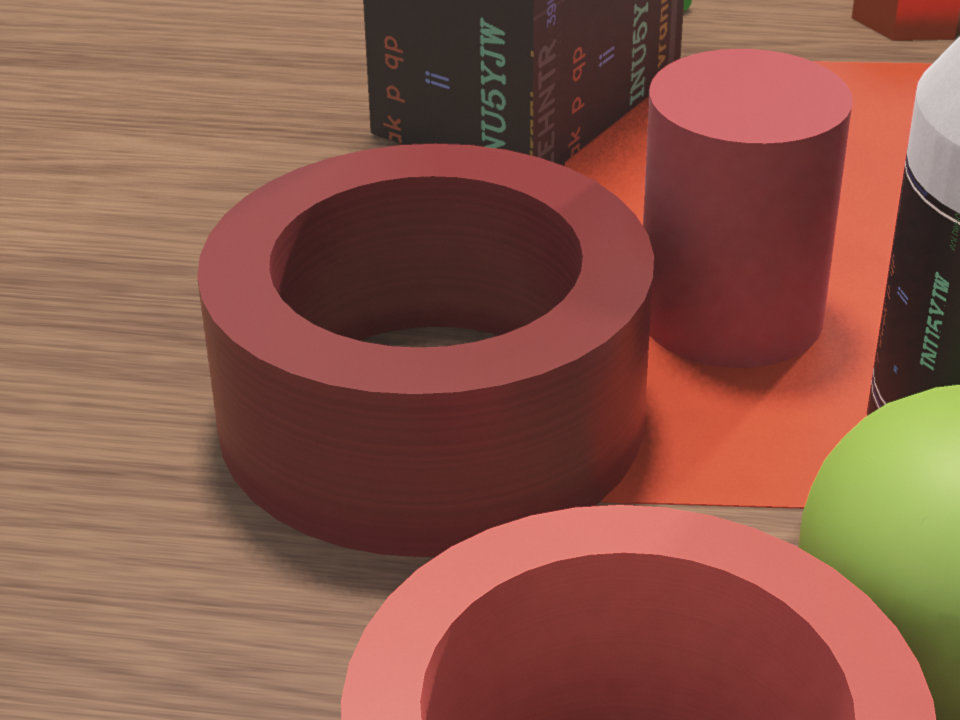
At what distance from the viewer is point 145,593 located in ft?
1.293

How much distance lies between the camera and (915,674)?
30.6 cm

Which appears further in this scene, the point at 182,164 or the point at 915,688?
the point at 182,164

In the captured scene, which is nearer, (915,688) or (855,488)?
(915,688)

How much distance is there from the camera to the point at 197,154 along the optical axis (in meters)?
0.557

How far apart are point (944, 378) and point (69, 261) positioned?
25.9 cm

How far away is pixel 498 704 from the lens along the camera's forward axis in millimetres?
346

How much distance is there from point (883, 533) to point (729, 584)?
0.031 meters

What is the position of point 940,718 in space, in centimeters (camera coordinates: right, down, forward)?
(9.2, 7.1, 34.3)

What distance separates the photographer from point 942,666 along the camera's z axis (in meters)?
0.328

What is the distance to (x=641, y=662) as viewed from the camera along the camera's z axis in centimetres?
35.0

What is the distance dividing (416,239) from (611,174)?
10.5cm

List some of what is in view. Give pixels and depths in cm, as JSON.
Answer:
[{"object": "cylinder", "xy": [743, 203], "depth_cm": 43.0}]

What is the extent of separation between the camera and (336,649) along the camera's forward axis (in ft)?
1.244

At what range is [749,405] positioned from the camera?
447 millimetres

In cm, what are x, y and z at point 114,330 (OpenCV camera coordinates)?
(-10.1, -0.8, 47.8)

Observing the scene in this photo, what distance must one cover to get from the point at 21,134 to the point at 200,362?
0.488ft

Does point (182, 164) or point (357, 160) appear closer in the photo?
point (357, 160)
